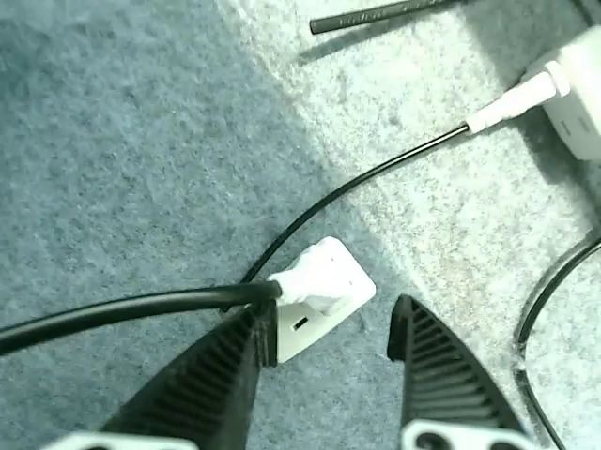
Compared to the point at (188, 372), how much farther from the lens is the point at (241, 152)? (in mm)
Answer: 84 millimetres
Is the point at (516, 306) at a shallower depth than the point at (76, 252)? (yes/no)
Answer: No
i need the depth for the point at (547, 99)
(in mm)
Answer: 172 millimetres
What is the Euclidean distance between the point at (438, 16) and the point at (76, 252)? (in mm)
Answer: 179 millimetres
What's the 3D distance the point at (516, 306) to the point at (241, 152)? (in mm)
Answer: 147 millimetres
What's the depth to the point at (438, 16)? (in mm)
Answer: 179 millimetres
